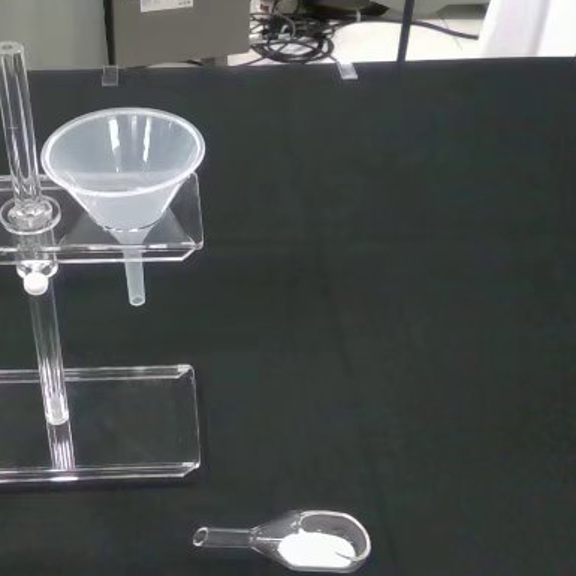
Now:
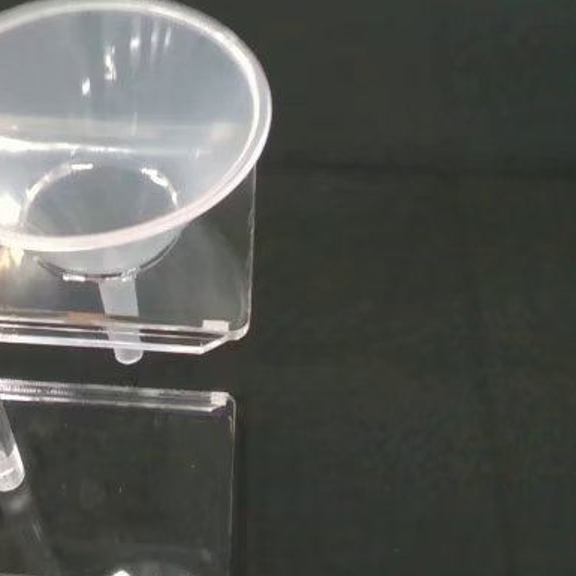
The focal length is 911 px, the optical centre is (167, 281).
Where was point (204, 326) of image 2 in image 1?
[181, 244]
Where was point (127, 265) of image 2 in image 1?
[145, 222]
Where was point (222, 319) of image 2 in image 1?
[190, 240]
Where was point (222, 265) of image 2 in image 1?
[188, 222]
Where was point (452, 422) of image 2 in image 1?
[326, 371]
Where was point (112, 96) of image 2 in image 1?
[132, 156]
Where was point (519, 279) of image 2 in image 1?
[360, 295]
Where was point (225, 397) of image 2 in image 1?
[187, 367]
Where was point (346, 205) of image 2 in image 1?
[250, 264]
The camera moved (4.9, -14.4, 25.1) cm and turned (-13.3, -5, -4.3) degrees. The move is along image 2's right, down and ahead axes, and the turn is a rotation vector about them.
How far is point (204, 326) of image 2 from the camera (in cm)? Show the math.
In image 1: (181, 244)
Lens distortion: small
Corrected for the turn = (181, 244) rotated by (13.3, 5, 4.3) degrees = (274, 30)
Disparity in y = 30 - 326 = -296 px
Pixels from centre = 30 - 281 = -251 px
Depth = (focal length * move down - pixels from centre * move ahead) / disparity = (911 * (-14.4) - (-251) * 25.1) / (-296) = (-13118.4 - (-6300.1)) / (-296) = -6818.3 / (-296) = 23.0 cm
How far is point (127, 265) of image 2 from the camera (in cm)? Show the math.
In image 1: (145, 222)
Lens distortion: small
Corrected for the turn = (145, 222) rotated by (13.3, 5, 4.3) degrees = (239, 4)
Disparity in y = 4 - 265 = -261 px
Pixels from centre = 4 - 281 = -277 px
Depth = (focal length * move down - pixels from centre * move ahead) / disparity = (911 * (-14.4) - (-277) * 25.1) / (-261) = (-13118.4 - (-6952.7)) / (-261) = -6165.7 / (-261) = 23.6 cm
